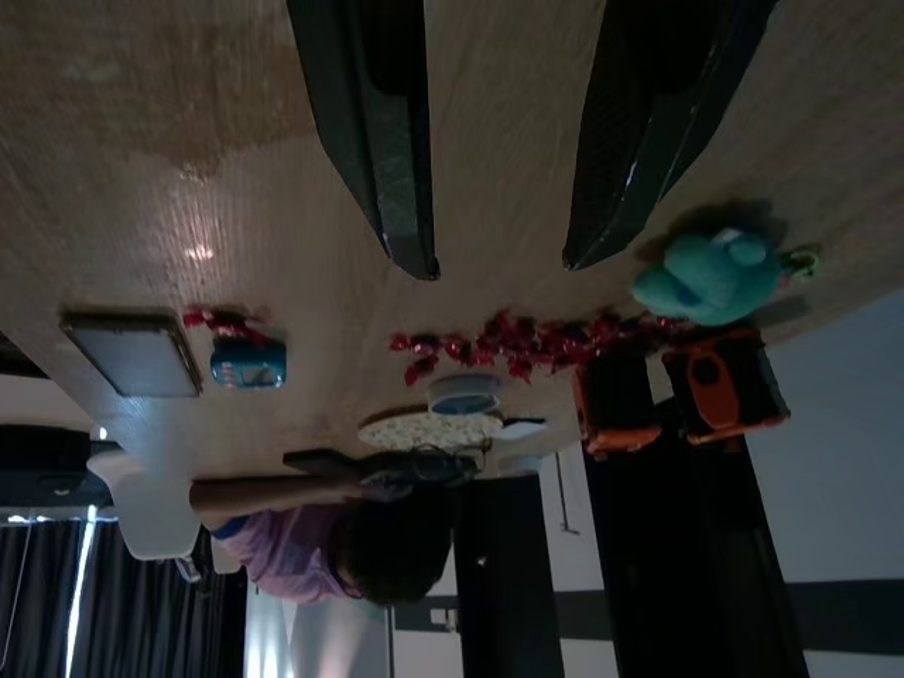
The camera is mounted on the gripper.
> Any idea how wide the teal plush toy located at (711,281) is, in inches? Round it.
4 in
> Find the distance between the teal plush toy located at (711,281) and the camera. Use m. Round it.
0.34 m
